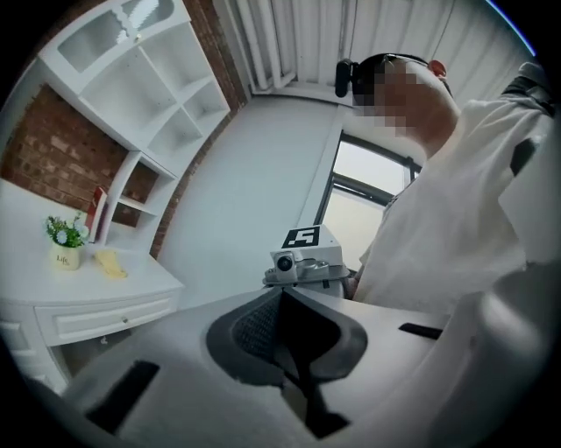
Is point [376, 206] out past 300 centimeters from the camera? -> No
Along the viewing direction, how far away is point [286, 194]? Use centimetres. Just the number. -> 93.3
Is the distance from the camera to point [186, 133] smaller than the distance from the camera to point [334, 208]? -> Yes
Distance of point [176, 145] relative to point [286, 194]? Use centimetres. Just the number. -> 91.3
How far back from the lens is point [176, 145]? Use centimetres. Just the number. -> 75.0
Now determine: point [347, 188] or point [259, 187], which is farther from the camera? -> point [347, 188]
